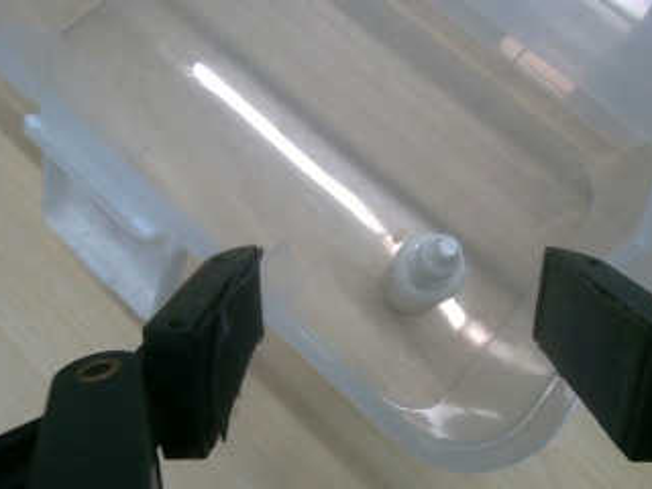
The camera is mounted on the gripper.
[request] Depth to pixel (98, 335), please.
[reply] roughly 0.236 metres
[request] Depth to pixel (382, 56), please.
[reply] roughly 0.270 metres
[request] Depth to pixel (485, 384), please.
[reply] roughly 0.225 metres
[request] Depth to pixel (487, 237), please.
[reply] roughly 0.243 metres
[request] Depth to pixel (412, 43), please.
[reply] roughly 0.272 metres
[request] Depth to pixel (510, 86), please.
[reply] roughly 0.264 metres
